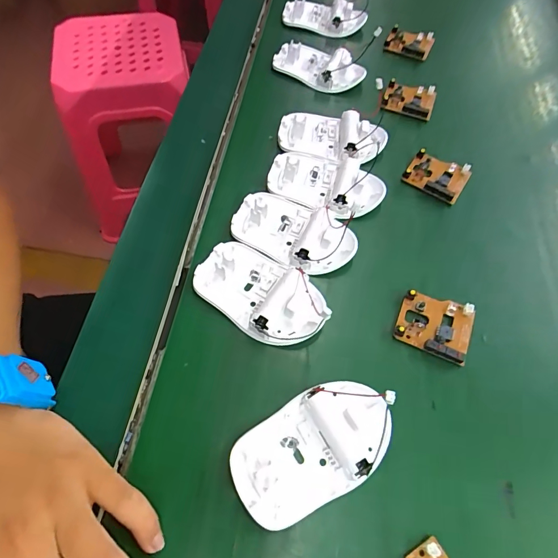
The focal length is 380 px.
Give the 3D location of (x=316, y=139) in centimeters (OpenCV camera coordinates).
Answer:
(3.5, -12.9, 35.6)

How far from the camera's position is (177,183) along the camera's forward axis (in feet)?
1.096

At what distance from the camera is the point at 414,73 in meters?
0.442

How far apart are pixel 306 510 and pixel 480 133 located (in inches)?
14.81

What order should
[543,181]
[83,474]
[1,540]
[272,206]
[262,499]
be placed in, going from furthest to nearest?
[543,181]
[272,206]
[262,499]
[83,474]
[1,540]

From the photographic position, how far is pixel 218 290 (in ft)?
0.906

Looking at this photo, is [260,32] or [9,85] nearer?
[260,32]

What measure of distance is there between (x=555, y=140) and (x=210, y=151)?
12.91 inches

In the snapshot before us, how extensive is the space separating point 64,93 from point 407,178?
857 mm

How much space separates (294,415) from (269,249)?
0.123m

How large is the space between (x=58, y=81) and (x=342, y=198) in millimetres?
852

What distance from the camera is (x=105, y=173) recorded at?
1011 millimetres

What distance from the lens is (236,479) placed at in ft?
0.717

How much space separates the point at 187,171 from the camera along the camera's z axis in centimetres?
33.9

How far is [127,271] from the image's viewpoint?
1.041 ft

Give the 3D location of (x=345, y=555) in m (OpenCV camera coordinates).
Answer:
(0.036, 0.148, 0.206)

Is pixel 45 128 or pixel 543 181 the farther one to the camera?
pixel 45 128

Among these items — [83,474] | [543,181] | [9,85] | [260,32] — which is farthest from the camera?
[9,85]

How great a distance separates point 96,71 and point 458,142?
82.6 cm

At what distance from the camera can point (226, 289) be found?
0.277 metres

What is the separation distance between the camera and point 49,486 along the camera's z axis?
183 mm

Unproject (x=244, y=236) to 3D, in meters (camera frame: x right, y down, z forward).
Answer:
(-0.027, -0.033, 0.298)
